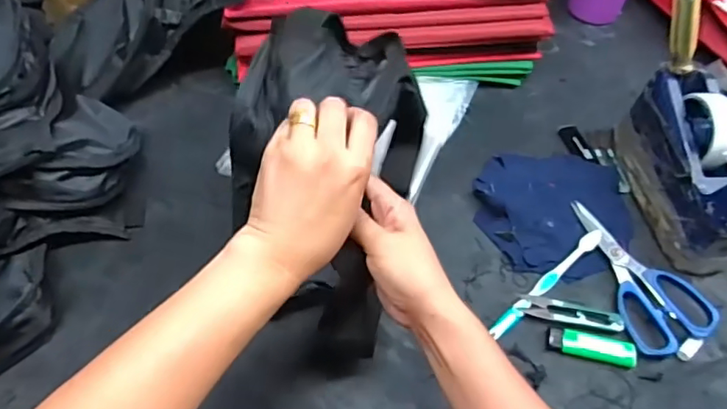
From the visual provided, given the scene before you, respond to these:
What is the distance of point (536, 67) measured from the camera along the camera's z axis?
2.461 ft

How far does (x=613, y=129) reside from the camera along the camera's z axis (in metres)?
0.677

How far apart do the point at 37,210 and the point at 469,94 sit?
20.04 inches

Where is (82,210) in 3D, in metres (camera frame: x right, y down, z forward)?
(-0.281, 0.006, 0.544)

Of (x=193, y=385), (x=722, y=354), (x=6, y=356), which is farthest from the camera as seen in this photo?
(x=722, y=354)

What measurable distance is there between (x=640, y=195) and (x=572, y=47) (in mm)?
265

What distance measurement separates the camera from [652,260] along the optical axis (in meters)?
0.575

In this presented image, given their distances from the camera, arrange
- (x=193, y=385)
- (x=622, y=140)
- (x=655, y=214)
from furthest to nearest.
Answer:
(x=622, y=140) → (x=655, y=214) → (x=193, y=385)

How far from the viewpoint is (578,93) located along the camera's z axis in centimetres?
72.4

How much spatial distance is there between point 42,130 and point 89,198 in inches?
2.92

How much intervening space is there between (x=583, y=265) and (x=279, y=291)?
14.59 inches

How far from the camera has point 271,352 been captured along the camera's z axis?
48.5 centimetres

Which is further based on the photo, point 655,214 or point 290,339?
point 655,214

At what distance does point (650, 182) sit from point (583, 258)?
0.408 feet

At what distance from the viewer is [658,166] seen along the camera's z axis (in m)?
0.591

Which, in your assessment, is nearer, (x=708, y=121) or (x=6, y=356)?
(x=6, y=356)

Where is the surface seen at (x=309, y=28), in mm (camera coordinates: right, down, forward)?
(-42, -136, 420)

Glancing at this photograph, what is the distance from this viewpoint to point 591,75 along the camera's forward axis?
0.746m

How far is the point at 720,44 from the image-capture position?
743 millimetres

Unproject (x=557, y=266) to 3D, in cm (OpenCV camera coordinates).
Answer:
(19.9, 6.4, 55.8)

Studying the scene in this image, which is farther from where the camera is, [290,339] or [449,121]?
[449,121]

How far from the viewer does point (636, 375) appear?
0.505 m

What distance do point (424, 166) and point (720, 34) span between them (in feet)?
1.552
